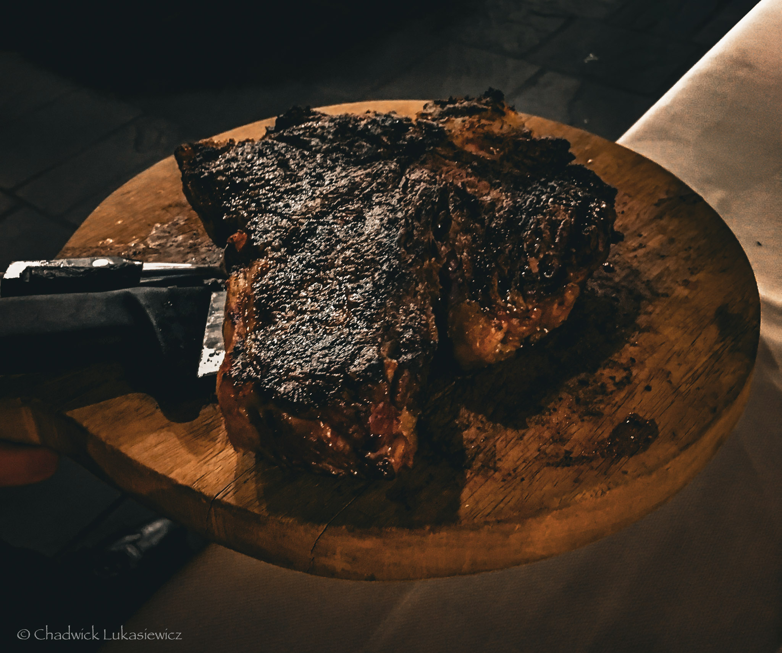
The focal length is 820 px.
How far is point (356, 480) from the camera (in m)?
0.321
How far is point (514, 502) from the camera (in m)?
0.311
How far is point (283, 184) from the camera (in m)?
0.381
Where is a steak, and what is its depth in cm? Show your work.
Pixel: (385, 266)
Edges: (219, 375), (569, 153)
Apparent size = √((569 - 219)² + (375 - 153)²) = 414 px
Actual size ≈ 17.5 cm
Distance from the camera = focal length · actual size / apparent size = 820 · 17.5 / 414 = 34.7 cm
